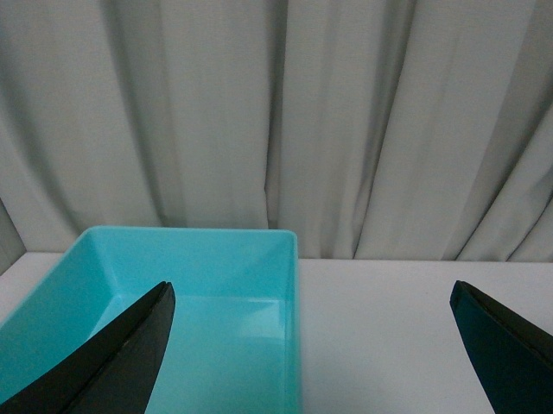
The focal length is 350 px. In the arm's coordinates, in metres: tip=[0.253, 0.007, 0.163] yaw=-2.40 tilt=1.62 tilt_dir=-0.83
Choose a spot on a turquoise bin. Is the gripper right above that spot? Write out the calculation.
Turquoise bin: pixel (231, 361)
Spot straight below the gripper: below the image
Error right in the image: about -0.052 m
Error up in the image: about 0.168 m
Image right, in the arm's axes = (cos(yaw), sin(yaw)) = (cos(-2.40), sin(-2.40)) = (-0.737, -0.675)
Image up, in the arm's axes = (-sin(yaw), cos(yaw)) = (0.675, -0.737)
Move = error right * image right + error up * image up = -0.052 * (-0.737, -0.675) + 0.168 * (0.675, -0.737) = (0.152, -0.089) m
New position = tip + move = (0.253, 0.007) + (0.152, -0.089) = (0.405, -0.082) m
Distance to move = sqrt(0.152^2 + (-0.089)^2) = 0.176 m
Lined up (within 0.02 m)? 0.176 >= 0.02, so no
